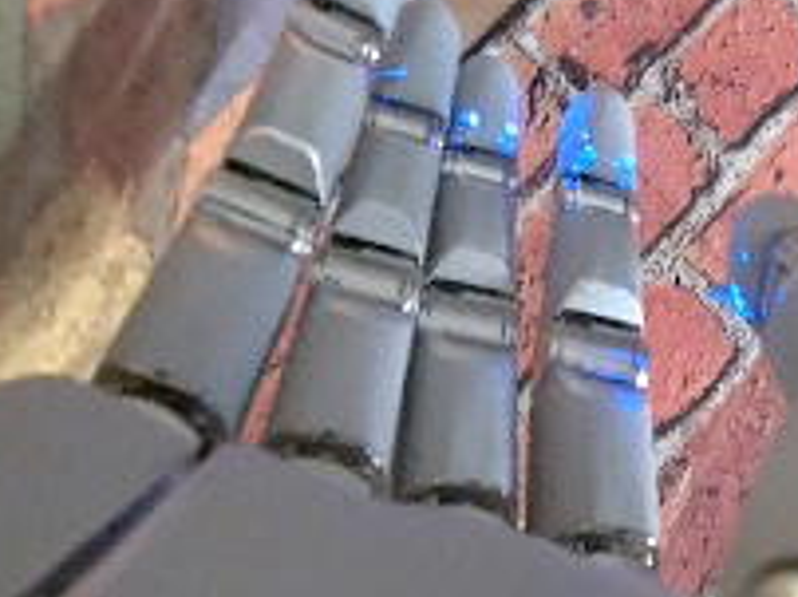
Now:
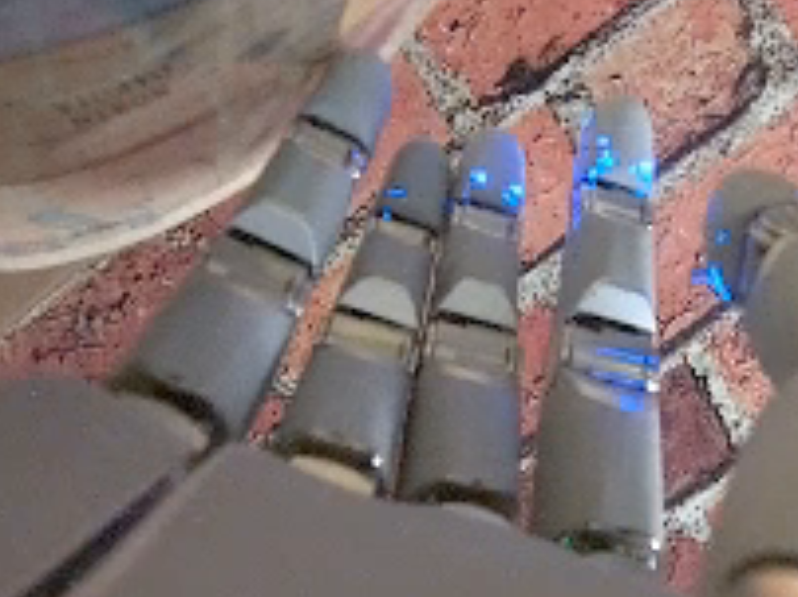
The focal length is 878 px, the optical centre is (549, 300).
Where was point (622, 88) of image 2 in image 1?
hidden
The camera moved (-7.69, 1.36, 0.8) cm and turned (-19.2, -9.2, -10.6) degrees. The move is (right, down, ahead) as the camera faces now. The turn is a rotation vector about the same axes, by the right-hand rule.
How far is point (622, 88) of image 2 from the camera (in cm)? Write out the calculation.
Match in image 1: hidden, so can't triangulate
Depth by eye ≈ 42.9 cm
